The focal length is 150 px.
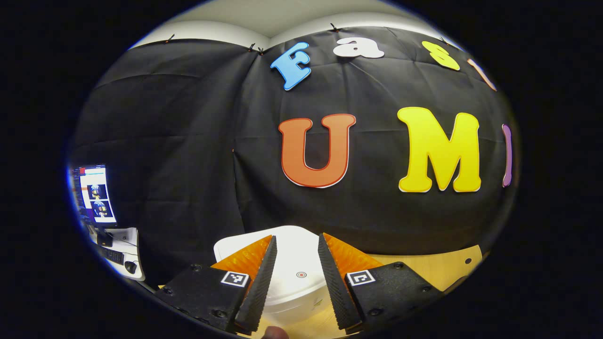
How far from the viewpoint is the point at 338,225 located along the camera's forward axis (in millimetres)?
507

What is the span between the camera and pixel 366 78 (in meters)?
0.412

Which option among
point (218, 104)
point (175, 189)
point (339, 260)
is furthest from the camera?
point (218, 104)

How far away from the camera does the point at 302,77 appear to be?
1.775ft

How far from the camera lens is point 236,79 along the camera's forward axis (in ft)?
2.023

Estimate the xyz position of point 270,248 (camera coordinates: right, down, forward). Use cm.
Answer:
(-2.6, 7.6, 11.8)

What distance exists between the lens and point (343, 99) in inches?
18.54

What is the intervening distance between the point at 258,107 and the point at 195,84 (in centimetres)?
38.8

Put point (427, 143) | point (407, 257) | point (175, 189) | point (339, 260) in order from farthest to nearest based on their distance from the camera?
point (175, 189), point (407, 257), point (427, 143), point (339, 260)

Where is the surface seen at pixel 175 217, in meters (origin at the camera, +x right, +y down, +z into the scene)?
(-0.608, 0.242, 0.514)

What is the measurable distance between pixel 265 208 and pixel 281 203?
0.372 ft

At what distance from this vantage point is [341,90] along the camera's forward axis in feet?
1.544

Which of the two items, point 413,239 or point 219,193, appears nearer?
point 413,239

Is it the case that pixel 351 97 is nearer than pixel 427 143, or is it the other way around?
pixel 427 143

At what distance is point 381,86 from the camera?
389mm

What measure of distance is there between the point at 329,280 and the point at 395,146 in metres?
0.454

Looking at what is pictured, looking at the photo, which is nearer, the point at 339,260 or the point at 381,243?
the point at 339,260

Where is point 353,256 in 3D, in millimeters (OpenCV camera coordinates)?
(42, 73, 95)

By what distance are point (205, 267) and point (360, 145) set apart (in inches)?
19.58

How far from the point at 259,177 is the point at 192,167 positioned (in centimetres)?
32.8

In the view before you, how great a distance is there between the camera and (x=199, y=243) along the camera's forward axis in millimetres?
571

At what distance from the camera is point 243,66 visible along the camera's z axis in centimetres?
61.7

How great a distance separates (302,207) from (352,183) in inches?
8.67
